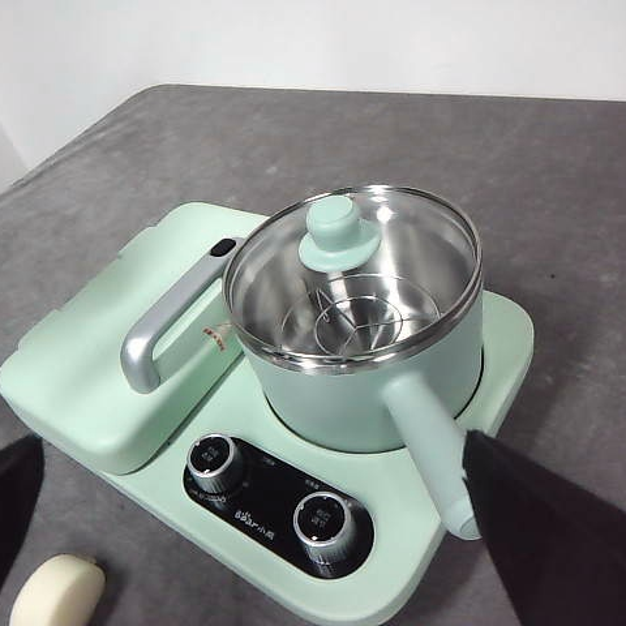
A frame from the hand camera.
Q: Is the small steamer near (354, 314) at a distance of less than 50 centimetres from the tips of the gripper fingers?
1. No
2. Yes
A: 2
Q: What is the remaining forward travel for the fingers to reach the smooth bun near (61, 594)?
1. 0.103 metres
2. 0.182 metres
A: 2
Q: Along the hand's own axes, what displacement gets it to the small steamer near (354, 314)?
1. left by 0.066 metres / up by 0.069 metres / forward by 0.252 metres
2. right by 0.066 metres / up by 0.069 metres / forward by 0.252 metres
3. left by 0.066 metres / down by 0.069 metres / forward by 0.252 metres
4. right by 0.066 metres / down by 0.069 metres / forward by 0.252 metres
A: 4
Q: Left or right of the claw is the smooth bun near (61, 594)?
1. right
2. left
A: 2
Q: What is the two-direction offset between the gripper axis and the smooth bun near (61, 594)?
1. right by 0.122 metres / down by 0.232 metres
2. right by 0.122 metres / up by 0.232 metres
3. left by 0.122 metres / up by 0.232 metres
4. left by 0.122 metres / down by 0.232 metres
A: 4
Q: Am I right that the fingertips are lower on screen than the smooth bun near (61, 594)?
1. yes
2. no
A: 2
